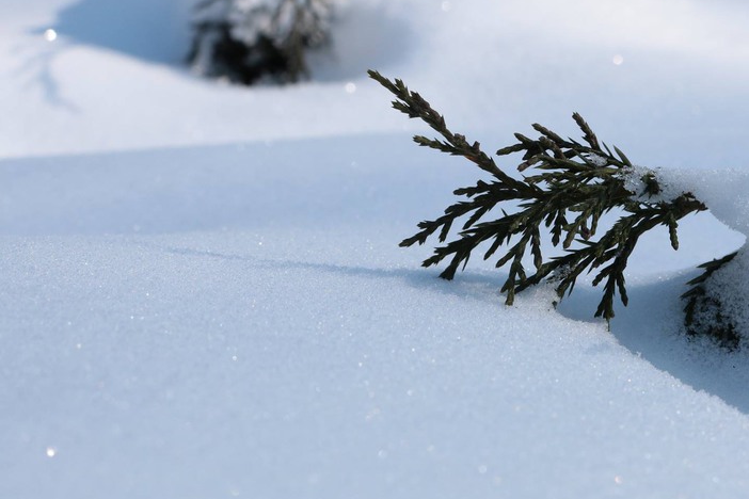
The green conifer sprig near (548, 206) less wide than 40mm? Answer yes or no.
No
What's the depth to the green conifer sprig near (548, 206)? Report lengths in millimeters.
556mm
